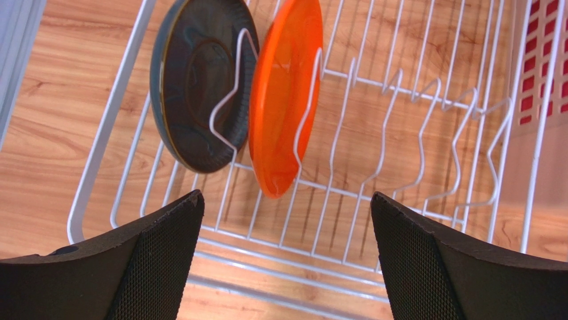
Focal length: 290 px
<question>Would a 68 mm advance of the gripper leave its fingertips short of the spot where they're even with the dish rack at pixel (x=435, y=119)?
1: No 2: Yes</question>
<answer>2</answer>
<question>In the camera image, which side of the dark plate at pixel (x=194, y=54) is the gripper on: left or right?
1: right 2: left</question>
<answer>1</answer>
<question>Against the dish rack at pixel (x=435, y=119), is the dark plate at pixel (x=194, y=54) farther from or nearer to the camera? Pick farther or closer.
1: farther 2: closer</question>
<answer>2</answer>
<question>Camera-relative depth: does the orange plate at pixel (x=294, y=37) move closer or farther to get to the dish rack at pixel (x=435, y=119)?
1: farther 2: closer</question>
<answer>1</answer>
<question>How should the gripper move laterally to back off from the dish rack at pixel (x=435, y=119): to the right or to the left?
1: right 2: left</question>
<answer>2</answer>
